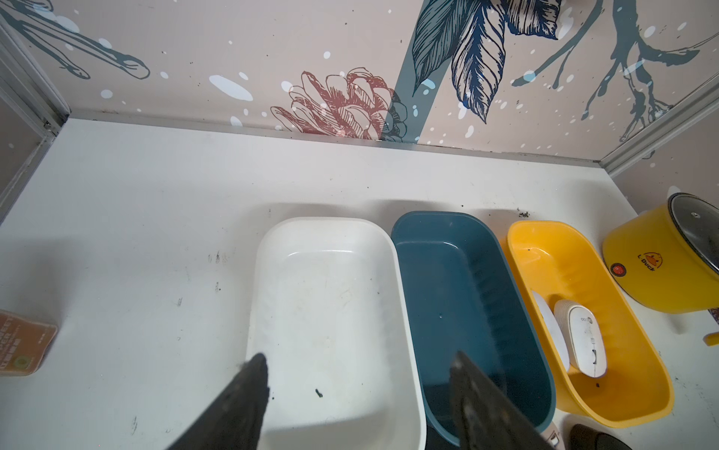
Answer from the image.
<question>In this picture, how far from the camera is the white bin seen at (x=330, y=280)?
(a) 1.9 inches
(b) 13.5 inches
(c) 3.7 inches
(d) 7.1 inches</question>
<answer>b</answer>
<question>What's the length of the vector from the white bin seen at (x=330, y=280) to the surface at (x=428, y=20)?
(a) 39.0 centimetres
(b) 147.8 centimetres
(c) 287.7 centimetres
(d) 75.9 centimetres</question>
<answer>a</answer>
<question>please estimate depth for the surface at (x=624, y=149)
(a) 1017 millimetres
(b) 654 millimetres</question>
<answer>b</answer>
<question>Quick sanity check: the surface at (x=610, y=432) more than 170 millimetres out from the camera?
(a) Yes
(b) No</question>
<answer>a</answer>
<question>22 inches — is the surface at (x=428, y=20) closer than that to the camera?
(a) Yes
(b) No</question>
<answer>a</answer>
